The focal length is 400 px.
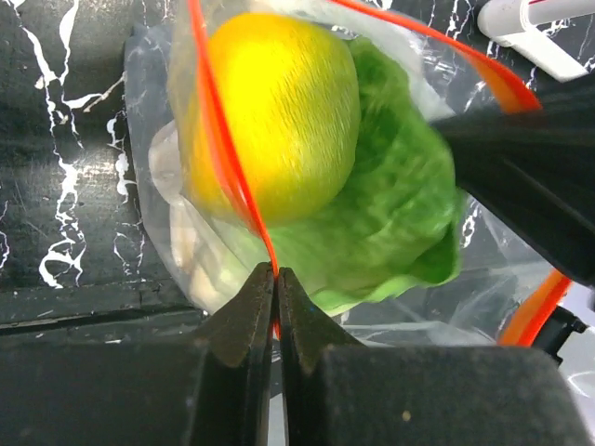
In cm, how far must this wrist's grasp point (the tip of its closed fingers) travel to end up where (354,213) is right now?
3.8

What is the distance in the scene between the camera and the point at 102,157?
0.260 metres

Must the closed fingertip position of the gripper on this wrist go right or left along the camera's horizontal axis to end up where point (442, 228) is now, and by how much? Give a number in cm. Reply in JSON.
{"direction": "right", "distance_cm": 6.5}

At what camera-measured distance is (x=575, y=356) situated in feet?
1.381

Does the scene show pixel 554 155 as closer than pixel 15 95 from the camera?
Yes

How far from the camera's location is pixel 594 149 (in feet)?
0.376

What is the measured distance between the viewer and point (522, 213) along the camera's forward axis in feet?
0.489

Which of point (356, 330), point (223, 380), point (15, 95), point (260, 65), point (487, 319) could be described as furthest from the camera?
point (487, 319)

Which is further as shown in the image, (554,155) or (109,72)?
(109,72)

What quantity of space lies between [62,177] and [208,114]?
18.6cm

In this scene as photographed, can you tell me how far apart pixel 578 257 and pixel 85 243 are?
27.8cm

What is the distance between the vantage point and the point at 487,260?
0.565 metres

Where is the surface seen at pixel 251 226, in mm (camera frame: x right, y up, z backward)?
(-15, -1, -129)

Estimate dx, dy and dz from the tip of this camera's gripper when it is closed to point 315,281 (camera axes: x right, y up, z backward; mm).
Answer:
(16, -4, -14)

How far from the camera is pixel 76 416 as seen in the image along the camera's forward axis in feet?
0.095

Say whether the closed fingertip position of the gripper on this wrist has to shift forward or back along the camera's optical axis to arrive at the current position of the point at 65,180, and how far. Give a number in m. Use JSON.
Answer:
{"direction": "forward", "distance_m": 0.104}

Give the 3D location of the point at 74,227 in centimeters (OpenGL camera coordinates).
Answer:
(-15.1, -0.3, -26.6)

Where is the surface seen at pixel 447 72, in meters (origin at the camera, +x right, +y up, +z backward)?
(0.148, 0.148, -0.402)

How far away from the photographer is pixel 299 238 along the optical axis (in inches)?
6.20

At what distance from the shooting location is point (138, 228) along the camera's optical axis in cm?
28.9

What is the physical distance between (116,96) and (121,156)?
1.54 inches

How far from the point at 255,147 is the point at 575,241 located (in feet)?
0.372

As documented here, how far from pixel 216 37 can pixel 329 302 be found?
10.6 cm

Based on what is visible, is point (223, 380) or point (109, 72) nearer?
point (223, 380)

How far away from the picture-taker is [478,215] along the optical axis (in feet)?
1.688

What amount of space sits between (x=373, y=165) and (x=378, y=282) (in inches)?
1.95

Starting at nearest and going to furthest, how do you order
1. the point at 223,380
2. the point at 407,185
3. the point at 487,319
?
1. the point at 223,380
2. the point at 407,185
3. the point at 487,319
